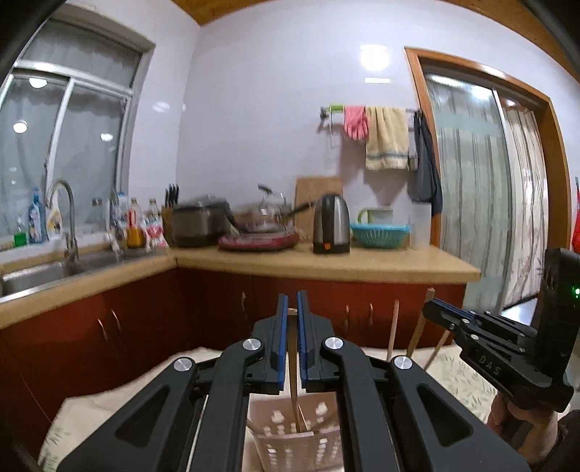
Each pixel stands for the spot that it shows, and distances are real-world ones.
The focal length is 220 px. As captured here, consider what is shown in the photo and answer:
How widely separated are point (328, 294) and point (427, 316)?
50.8 cm

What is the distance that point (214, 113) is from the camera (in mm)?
1330

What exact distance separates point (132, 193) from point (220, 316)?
979mm

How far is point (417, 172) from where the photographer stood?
38.45 inches

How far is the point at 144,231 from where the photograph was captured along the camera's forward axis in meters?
0.966

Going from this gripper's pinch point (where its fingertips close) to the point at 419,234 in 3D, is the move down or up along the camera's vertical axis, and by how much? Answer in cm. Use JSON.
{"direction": "up", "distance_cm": 7.8}

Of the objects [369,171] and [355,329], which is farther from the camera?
[369,171]

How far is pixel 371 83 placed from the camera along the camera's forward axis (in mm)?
1018

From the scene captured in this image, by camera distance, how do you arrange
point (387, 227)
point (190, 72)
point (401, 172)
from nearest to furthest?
point (387, 227) < point (401, 172) < point (190, 72)

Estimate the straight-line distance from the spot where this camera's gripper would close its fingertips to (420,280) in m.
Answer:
0.600

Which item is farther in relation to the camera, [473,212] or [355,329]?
[473,212]

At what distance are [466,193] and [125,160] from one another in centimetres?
231.2

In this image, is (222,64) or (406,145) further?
(222,64)

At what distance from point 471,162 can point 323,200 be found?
4.258 feet

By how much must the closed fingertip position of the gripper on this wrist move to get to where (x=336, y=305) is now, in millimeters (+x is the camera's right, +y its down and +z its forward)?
(142, 158, 542)

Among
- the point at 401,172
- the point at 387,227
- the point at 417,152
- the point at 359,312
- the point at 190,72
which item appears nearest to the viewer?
the point at 359,312

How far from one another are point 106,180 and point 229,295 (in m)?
1.167

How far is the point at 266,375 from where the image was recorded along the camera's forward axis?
6.5 centimetres

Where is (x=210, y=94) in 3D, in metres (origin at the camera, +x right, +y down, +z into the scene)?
(-0.614, -1.134, 1.321)

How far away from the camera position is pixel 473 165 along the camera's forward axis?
3.679 feet

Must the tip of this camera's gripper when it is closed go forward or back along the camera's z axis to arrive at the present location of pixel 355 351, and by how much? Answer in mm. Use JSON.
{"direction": "back", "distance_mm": 60}

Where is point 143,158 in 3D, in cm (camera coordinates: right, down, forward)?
(-98.2, -57.1, 115.7)

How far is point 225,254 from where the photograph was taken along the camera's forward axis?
2.814ft

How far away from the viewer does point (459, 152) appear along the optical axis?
1142 millimetres

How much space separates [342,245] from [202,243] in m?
0.622

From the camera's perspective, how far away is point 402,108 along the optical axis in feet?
3.248

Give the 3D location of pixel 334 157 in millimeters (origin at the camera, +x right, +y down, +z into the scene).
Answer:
(237, -485, 1158)
